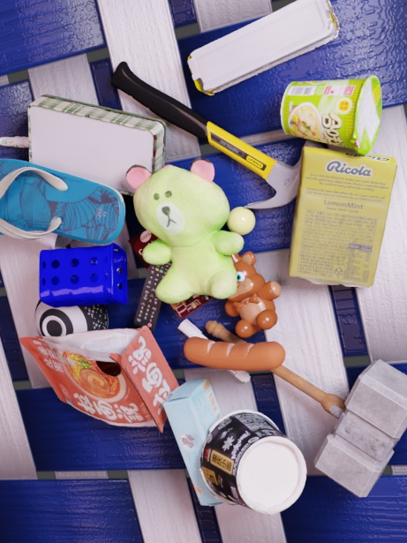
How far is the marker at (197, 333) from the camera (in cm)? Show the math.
Edge pixels: (181, 322), (250, 380)
Actual size across the line of sight ≈ 13.5 cm
Size in pixels = √((250 - 181)² + (380 - 322)²) = 90 px
Focal length ≈ 810 px
Depth = focal length × actual size / size in pixels = 810 × 13.5 / 90 = 121.5 cm
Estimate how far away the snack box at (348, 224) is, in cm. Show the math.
Edge pixels: (350, 154), (333, 285)
Actual size across the line of sight ≈ 17.5 cm
Size in pixels = √((350 - 333)² + (285 - 154)²) = 132 px
Depth = focal length × actual size / size in pixels = 810 × 17.5 / 132 = 107.4 cm
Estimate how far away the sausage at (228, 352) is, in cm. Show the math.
Edge pixels: (183, 352), (285, 358)
Actual size across the line of sight ≈ 14.4 cm
Size in pixels = √((285 - 183)² + (358 - 352)²) = 102 px
Depth = focal length × actual size / size in pixels = 810 × 14.4 / 102 = 114.4 cm
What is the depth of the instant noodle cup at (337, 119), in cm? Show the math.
Edge pixels: (279, 113), (381, 113)
Actual size across the line of sight ≈ 13.1 cm
Size in pixels = 381 - 279 = 102 px
Depth = focal length × actual size / size in pixels = 810 × 13.1 / 102 = 104.0 cm
